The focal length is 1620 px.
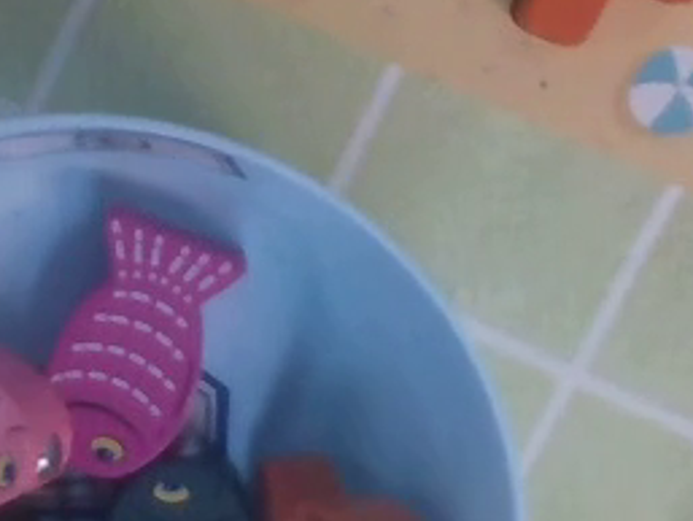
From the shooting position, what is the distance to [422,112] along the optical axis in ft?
0.839

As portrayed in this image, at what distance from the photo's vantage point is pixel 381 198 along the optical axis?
25.9 cm

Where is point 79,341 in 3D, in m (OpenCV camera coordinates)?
(-0.041, 0.012, 0.246)

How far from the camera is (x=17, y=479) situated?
238 mm

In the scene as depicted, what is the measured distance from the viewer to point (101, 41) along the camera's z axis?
0.250 metres

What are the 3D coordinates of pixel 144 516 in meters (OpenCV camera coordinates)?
(-0.031, 0.040, 0.249)

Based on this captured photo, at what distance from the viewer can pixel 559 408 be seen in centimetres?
26.6

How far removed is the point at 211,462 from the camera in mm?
255

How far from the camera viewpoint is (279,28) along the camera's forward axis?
0.826 feet

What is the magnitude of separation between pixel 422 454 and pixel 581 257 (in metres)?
0.045

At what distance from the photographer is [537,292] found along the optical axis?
0.262 meters

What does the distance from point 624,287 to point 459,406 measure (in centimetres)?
5.0

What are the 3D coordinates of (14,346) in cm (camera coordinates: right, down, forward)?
(-5.2, 1.4, 25.4)

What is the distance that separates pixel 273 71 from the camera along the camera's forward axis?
25.3cm

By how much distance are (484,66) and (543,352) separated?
0.047 metres

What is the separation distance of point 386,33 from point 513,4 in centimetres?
1.9
